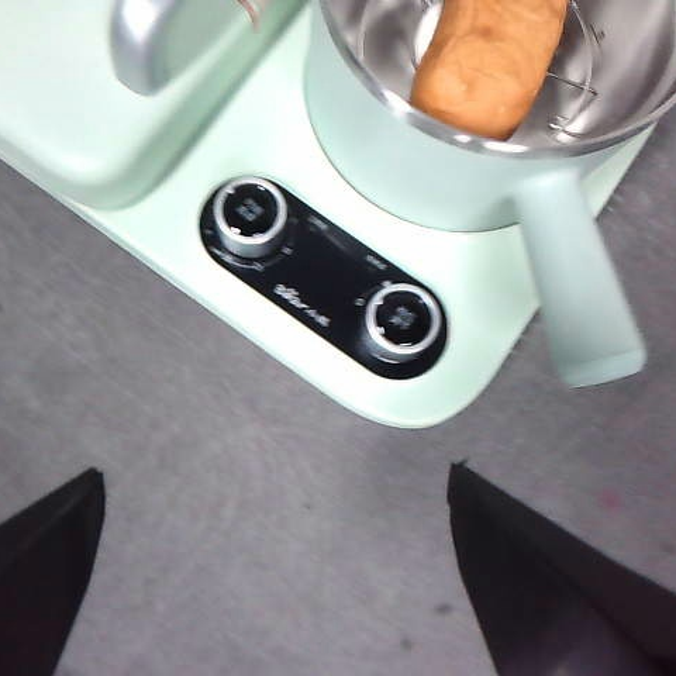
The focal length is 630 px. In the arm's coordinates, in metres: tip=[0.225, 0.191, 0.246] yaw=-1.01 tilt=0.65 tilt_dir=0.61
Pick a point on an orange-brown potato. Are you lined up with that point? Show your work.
Orange-brown potato: pixel (487, 61)
Spot straight below the gripper: (286, 506)
Error right in the picture ≈ 0.075 m
Error up in the picture ≈ 0.161 m
Picture right, in the arm's axes = (cos(yaw), sin(yaw)) = (cos(-1.01), sin(-1.01)) = (0.532, -0.847)
Picture up, in the arm's axes = (-sin(yaw), cos(yaw)) = (0.847, 0.532)
Move = error right × picture right + error up × picture up = 0.075 × (0.532, -0.847) + 0.161 × (0.847, 0.532) = (0.176, 0.022) m
Target = tip + move = (0.225, 0.191) + (0.176, 0.022) = (0.401, 0.213) m
Distance to move = √(0.176² + 0.022²) = 0.177 m
Lined up (within 0.02 m)? 0.177 ≥ 0.02, so no
